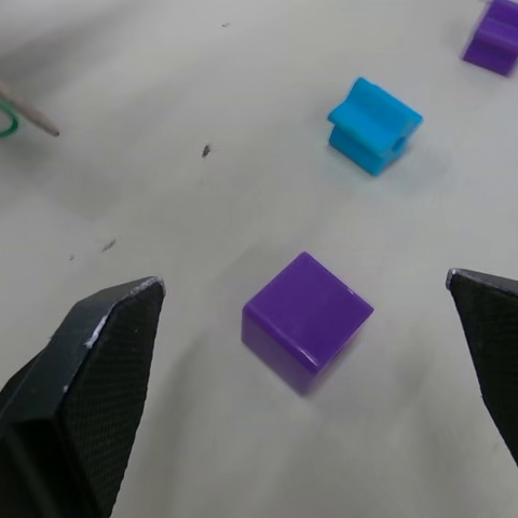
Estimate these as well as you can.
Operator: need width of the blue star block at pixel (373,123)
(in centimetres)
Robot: 3.4
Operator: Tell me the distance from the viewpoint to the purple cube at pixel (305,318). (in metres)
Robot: 0.114
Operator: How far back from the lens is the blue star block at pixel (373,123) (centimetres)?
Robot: 17.1
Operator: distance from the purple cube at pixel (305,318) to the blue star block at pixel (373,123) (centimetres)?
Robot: 9.7
